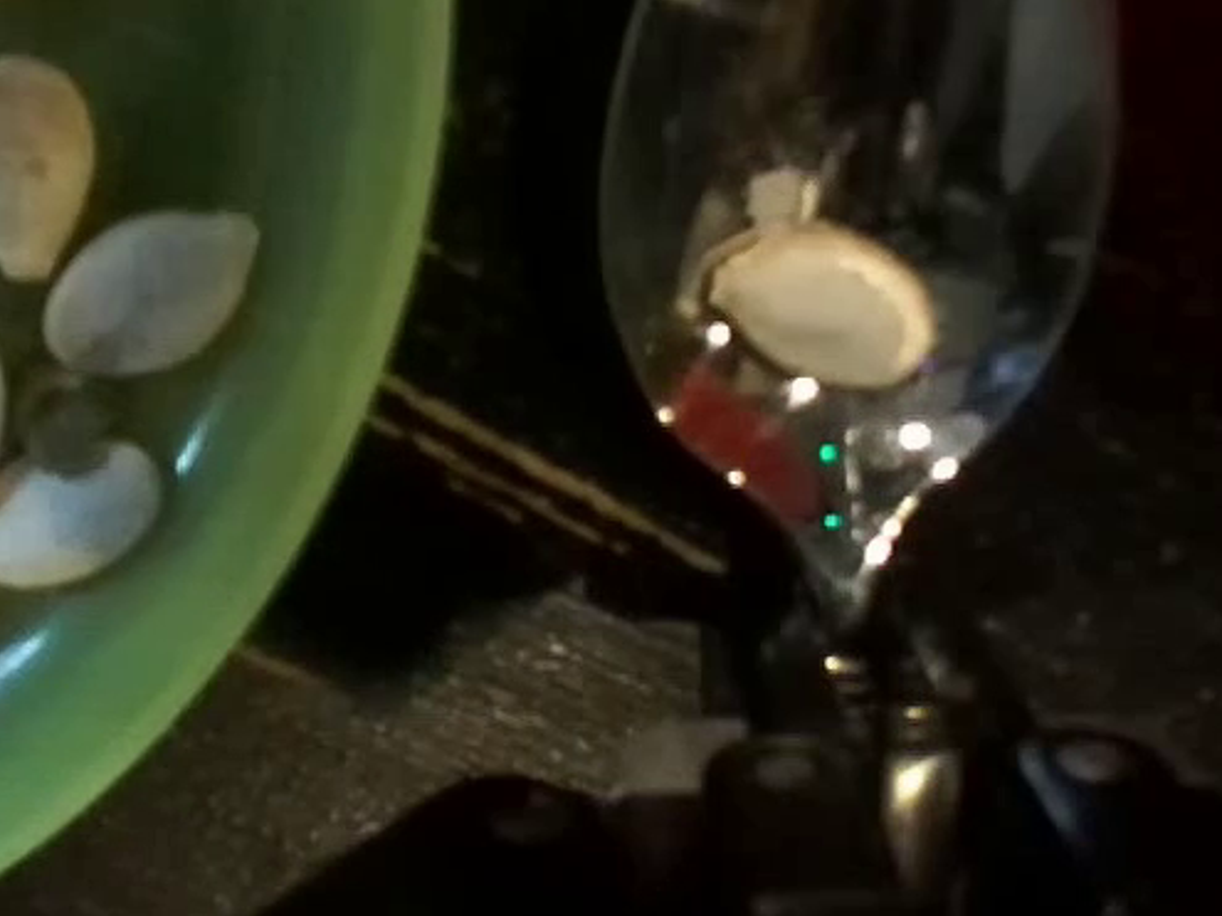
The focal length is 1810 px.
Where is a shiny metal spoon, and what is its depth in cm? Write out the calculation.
Pixel: (860, 141)
Opposite edges: (618, 82), (1102, 211)
Apparent span = sqrt((1102 - 618)^2 + (211 - 82)^2) = 501 px
Real span: about 4.0 cm
Distance = focal length * real span / apparent span = 1810 * 4.0 / 501 = 14.5 cm
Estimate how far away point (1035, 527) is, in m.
0.172
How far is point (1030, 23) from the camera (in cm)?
13.9
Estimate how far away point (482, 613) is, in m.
0.174
